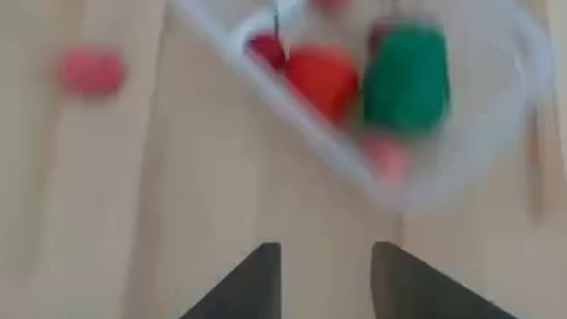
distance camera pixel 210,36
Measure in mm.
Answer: 287 mm.
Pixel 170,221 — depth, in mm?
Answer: 254 mm.
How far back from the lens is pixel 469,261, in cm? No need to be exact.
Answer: 26 cm.
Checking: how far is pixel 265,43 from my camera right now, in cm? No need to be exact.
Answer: 26 cm.
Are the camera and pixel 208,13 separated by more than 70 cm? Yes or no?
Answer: No.
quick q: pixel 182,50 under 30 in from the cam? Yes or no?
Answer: Yes.
